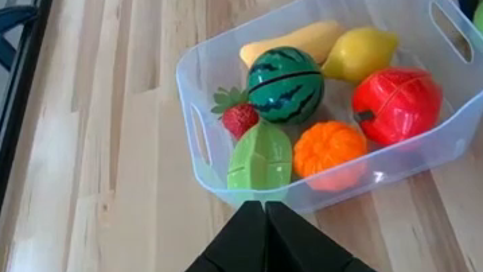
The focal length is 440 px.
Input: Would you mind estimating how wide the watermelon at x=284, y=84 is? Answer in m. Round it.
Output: Approx. 0.06 m.
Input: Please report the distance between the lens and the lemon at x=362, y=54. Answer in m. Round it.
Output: Approx. 0.34 m.
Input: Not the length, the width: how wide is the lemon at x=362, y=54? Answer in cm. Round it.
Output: Approx. 5 cm.
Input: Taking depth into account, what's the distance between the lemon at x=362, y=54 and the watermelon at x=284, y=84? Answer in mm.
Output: Approx. 67 mm.
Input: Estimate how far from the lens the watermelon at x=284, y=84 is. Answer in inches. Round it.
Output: Approx. 13 in.
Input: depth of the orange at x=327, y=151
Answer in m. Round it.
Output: Approx. 0.31 m.
